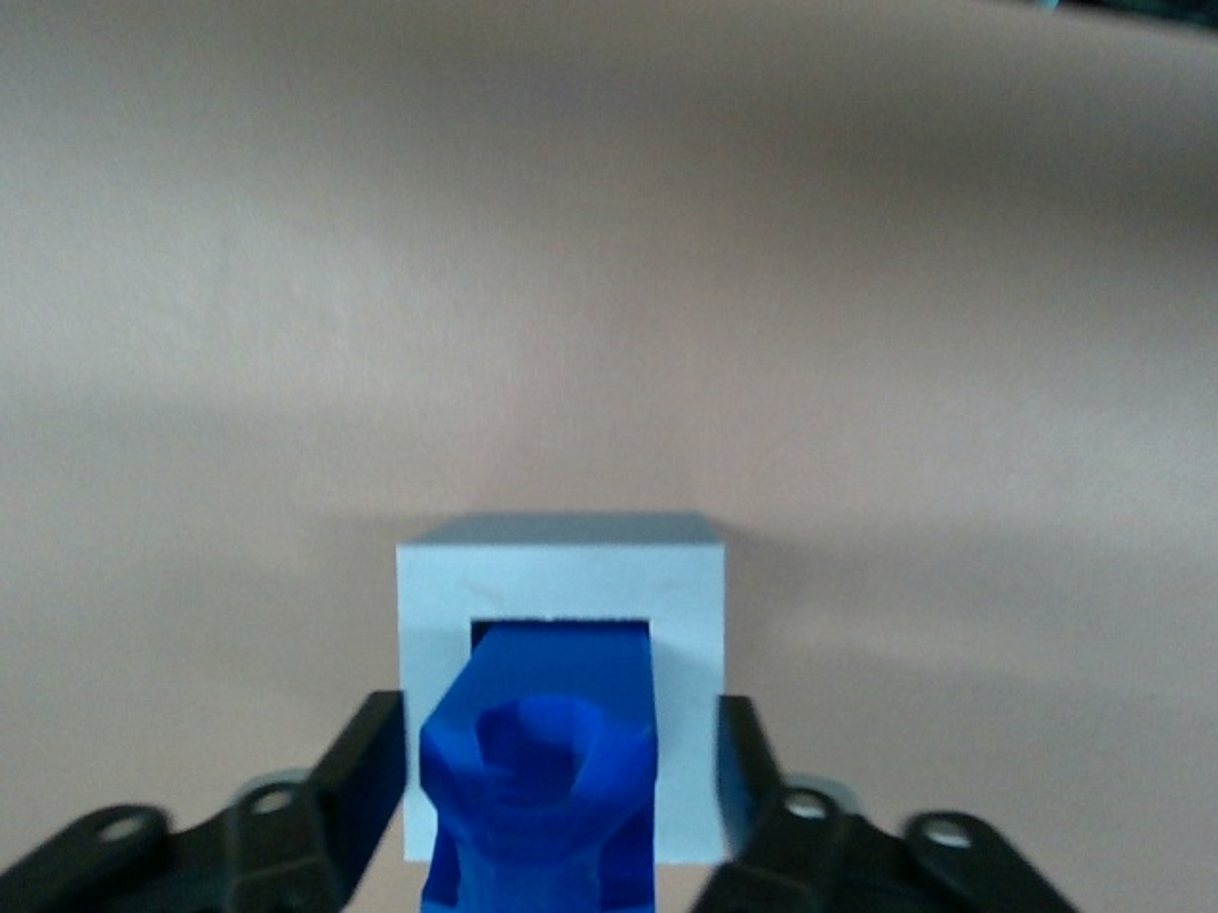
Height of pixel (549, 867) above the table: 0.170 metres
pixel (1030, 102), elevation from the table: 0.000 metres
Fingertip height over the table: 0.129 metres
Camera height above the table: 0.282 metres
